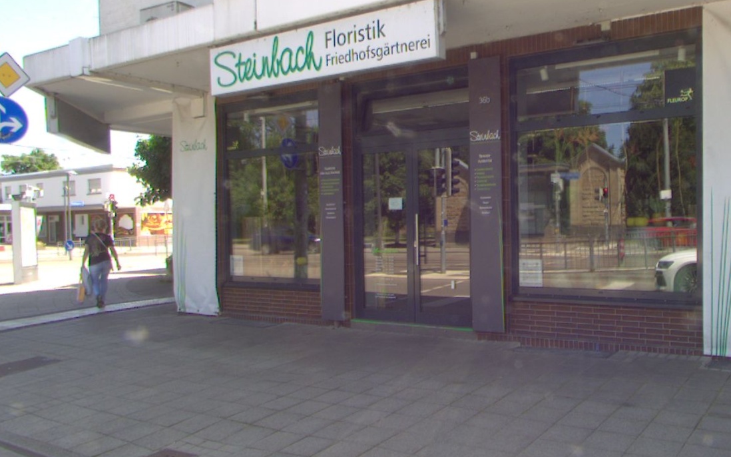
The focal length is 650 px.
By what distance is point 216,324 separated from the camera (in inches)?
376

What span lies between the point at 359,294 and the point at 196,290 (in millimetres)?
3155

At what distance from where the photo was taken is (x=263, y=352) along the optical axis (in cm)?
761

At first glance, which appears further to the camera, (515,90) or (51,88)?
(51,88)

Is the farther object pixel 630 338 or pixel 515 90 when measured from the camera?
pixel 515 90

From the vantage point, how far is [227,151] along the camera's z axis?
10246mm

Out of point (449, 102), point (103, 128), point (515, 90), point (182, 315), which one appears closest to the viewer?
point (515, 90)

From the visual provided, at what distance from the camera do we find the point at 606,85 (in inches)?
312

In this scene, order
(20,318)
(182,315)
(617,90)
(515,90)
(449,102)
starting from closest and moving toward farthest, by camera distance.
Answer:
(515,90)
(617,90)
(449,102)
(182,315)
(20,318)

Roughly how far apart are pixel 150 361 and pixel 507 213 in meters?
4.26

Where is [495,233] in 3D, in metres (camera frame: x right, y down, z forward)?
(1.45, 0.06, 7.16)

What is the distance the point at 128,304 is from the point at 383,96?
6.87 metres

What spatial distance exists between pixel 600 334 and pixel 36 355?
6.70 m

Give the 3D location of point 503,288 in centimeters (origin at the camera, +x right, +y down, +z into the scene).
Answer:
(154, 64, 713)

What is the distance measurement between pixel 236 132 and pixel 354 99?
2368mm

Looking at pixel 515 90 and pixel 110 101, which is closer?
pixel 515 90

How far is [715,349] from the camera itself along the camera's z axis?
5.80 meters

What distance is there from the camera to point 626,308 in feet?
20.9

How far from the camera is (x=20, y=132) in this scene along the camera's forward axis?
928 centimetres

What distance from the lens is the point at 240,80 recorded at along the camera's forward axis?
743 cm

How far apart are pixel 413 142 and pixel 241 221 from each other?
3509 millimetres

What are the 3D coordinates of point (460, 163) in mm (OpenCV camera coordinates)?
(2305, -1512, 15630)

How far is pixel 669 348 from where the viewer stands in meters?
6.08
